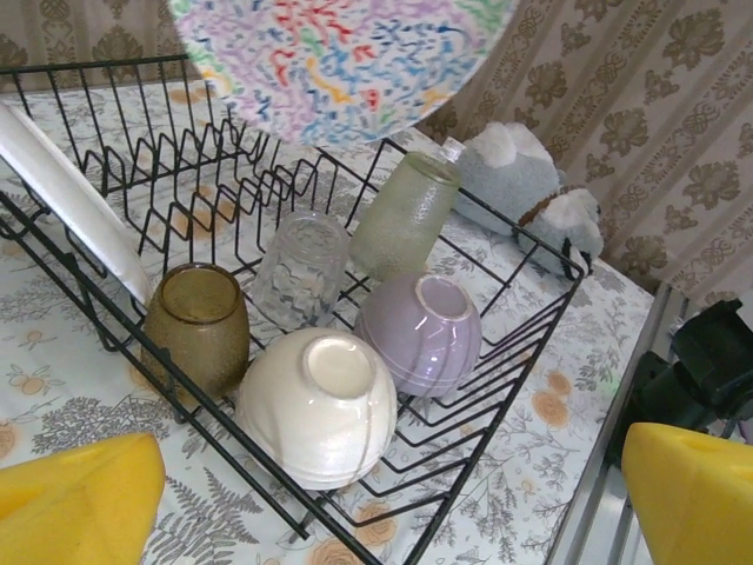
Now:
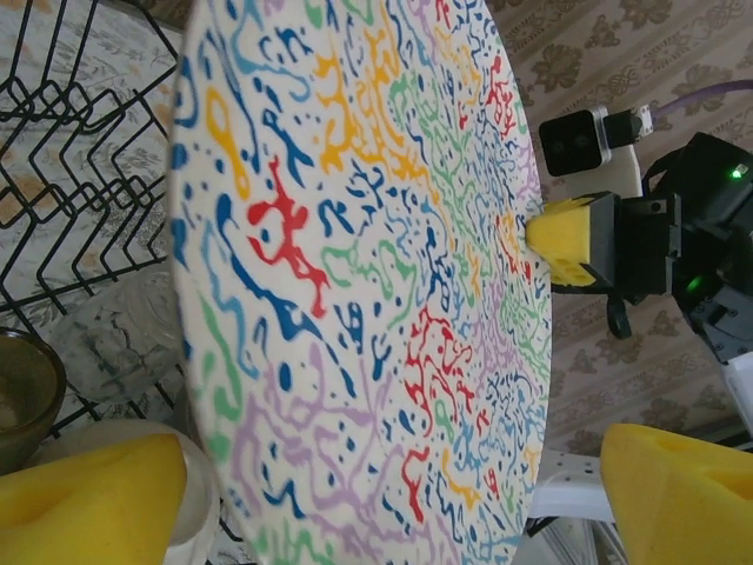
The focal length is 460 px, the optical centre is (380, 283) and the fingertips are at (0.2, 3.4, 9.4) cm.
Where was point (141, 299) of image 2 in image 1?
[288, 239]
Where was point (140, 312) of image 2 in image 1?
[290, 246]
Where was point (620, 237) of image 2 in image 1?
out of view
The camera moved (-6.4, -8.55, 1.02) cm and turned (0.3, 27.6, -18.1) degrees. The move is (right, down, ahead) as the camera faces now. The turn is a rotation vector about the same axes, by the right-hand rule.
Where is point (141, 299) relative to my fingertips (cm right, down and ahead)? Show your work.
Same point in image 1: (288, 239)
Lens distortion: small
With the camera's turn undone = (288, 239) rotated by (-0.3, -27.6, 18.1) degrees = (39, 157)
Parallax in y = 157 - 299 = -142 px
Pixels from centre = 157 - 283 = -126 px
Depth = (focal length * move down - pixels from centre * move ahead) / parallax = (460 * (-8.55) - (-126) * 1.02) / (-142) = (-3933 - (-128.52)) / (-142) = -3804.48 / (-142) = 26.8 cm
Right of the camera = (x - centre x) * depth / focal length = (141 - 380) * 26.8 / 460 = -13.9 cm
Down from the camera = (y - centre y) * depth / focal length = (299 - 283) * 26.8 / 460 = 0.9 cm
Offset = (right, down, depth) - fingertips = (-13.9, 0.9, 26.8) - (0.2, 3.4, 9.4) = (-14.1, -2.5, 17.4) cm
Would the fingertips close on that exact spot? no
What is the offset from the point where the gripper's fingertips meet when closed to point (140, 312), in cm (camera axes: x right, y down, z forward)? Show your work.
Same point in image 1: (290, 246)
Lens distortion: small
With the camera's turn undone = (290, 246) rotated by (-0.3, -27.6, 18.1) degrees = (39, 166)
Parallax in y = 166 - 312 = -146 px
Pixels from centre = 166 - 283 = -117 px
Depth = (focal length * move down - pixels from centre * move ahead) / parallax = (460 * (-8.55) - (-117) * 1.02) / (-146) = (-3933 - (-119.34)) / (-146) = -3813.66 / (-146) = 26.1 cm
Right of the camera = (x - centre x) * depth / focal length = (140 - 380) * 26.1 / 460 = -13.6 cm
Down from the camera = (y - centre y) * depth / focal length = (312 - 283) * 26.1 / 460 = 1.6 cm
Offset = (right, down, depth) - fingertips = (-13.6, 1.6, 26.1) - (0.2, 3.4, 9.4) = (-13.8, -1.8, 16.7) cm
Would the fingertips close on that exact spot? no
